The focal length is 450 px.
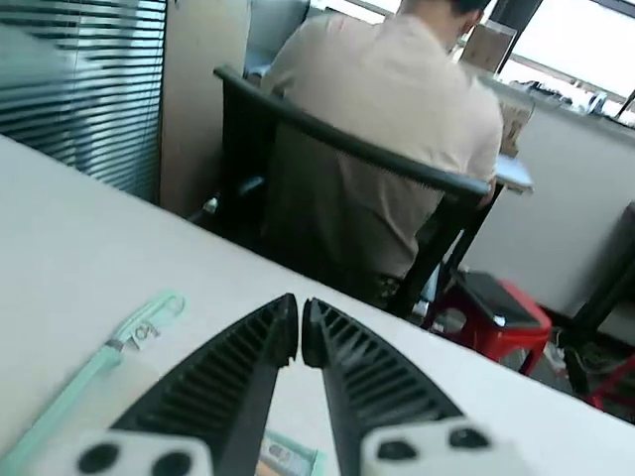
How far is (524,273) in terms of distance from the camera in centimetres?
222.9

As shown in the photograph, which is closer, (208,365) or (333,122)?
(208,365)

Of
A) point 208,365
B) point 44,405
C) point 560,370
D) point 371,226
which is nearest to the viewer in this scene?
point 208,365

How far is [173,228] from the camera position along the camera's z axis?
600mm

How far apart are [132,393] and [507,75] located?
7.017ft

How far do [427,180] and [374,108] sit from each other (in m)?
0.162

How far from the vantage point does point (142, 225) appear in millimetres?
581

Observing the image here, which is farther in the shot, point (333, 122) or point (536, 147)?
point (536, 147)

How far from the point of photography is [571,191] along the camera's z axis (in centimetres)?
203.5

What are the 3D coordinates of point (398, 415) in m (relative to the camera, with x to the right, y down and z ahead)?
(0.013, 0.034, 0.086)

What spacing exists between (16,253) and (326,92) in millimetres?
508

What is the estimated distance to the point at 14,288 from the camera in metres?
0.432

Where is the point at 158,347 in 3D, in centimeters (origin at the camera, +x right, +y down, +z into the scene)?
(-16.5, 10.6, 43.5)

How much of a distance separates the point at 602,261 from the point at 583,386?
2.042 ft

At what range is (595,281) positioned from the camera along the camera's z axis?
2148 millimetres

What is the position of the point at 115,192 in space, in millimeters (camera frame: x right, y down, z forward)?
(-294, -63, 619)

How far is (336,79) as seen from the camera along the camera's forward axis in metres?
0.756

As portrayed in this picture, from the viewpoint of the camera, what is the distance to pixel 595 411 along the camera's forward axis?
23.45 inches

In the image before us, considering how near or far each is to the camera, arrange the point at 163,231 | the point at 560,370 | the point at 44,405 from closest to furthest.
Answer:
the point at 44,405 < the point at 163,231 < the point at 560,370

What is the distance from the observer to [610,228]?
2.042 meters

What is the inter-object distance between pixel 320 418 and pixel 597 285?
7.068ft

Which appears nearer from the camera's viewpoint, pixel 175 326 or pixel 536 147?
pixel 175 326

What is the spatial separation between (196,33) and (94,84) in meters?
0.319
